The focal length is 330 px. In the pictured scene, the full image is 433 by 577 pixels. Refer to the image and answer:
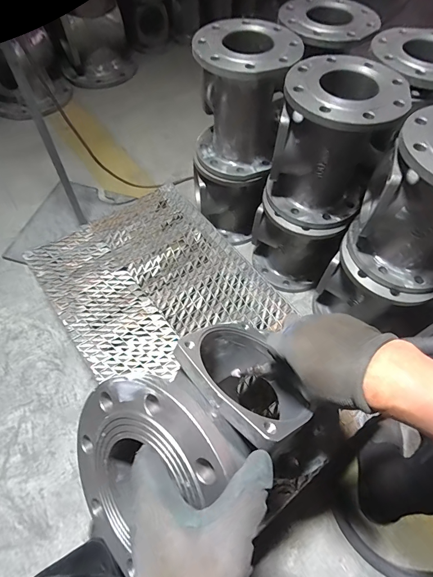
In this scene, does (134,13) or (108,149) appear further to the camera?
(134,13)

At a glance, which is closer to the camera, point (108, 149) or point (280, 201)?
point (280, 201)

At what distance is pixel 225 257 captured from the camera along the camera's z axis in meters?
0.752

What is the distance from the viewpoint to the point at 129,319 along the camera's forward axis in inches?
26.12

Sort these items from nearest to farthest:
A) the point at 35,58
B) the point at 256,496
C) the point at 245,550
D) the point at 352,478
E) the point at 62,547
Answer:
the point at 245,550 < the point at 256,496 < the point at 62,547 < the point at 352,478 < the point at 35,58

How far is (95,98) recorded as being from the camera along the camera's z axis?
1514 millimetres

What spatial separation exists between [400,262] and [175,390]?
0.557 metres

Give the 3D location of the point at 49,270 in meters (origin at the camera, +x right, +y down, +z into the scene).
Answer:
(-0.355, -0.039, 0.707)

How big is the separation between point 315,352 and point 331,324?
1.37 inches

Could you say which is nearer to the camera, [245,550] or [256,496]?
[245,550]

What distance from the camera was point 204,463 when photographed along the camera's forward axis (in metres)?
0.261

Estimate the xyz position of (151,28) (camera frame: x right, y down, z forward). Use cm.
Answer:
(-31.1, -124.7, 159.4)

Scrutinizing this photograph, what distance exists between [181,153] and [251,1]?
121.2 centimetres

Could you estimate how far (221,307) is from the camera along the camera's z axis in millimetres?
691

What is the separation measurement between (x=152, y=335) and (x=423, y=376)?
0.480 metres

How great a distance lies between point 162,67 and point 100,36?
1.498 feet

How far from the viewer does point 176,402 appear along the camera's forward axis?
27.4cm

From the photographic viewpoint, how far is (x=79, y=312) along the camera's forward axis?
666mm

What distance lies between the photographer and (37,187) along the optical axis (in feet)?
3.616

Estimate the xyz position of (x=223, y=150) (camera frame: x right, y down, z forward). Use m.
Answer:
(0.017, -0.329, 0.796)

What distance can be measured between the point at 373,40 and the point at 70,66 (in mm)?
1356

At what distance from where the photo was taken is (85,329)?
644 millimetres

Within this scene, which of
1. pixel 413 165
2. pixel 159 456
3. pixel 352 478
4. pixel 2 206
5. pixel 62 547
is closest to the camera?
pixel 159 456
